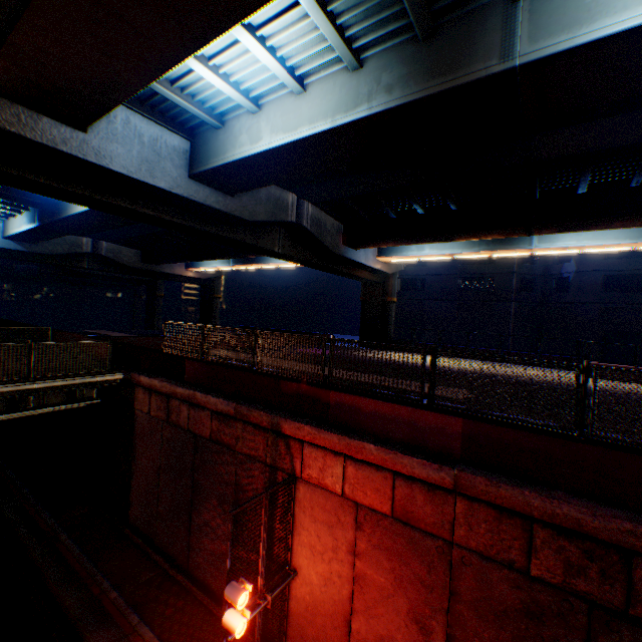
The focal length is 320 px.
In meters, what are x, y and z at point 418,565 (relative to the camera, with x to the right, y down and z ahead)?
(1.95, 4.88, 6.41)

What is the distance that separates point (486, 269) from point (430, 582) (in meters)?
34.9

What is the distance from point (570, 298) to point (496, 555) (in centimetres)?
3406

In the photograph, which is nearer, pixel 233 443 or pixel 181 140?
pixel 233 443

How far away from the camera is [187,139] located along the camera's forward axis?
11820 millimetres

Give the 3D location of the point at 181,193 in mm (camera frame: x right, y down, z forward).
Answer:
(-5139, -4697, 11789)

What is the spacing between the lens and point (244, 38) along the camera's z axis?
729cm

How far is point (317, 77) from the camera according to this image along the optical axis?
8.70 meters

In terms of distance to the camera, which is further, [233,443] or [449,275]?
[449,275]

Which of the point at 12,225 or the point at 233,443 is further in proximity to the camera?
the point at 12,225

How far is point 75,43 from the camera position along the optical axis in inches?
244

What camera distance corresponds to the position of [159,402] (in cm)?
1179

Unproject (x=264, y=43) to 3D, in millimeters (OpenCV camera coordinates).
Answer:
(-1357, -6639, 7684)

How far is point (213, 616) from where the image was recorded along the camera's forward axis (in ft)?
30.9

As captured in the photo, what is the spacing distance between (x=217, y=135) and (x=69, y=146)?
433 centimetres

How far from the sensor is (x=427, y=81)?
7.03 meters

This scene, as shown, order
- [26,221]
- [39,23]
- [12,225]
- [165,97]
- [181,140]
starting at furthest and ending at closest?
[12,225], [26,221], [181,140], [165,97], [39,23]

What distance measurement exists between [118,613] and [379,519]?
8622 mm

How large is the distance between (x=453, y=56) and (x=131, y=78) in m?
6.95

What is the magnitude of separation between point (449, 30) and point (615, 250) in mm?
18431

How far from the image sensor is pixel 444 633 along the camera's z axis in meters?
6.11

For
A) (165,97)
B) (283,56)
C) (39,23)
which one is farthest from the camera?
(165,97)

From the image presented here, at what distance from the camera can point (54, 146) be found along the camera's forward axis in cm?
873
